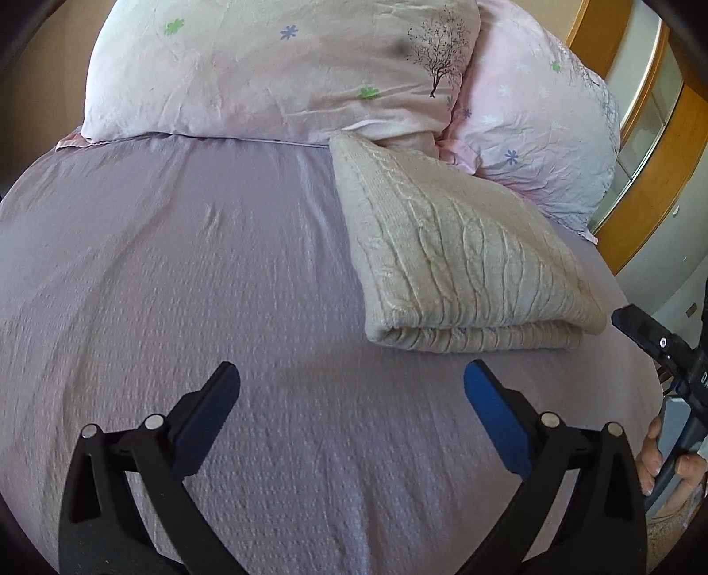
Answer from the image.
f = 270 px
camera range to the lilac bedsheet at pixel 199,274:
137 millimetres.
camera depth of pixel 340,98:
226 millimetres.
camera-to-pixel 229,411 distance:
93 millimetres.
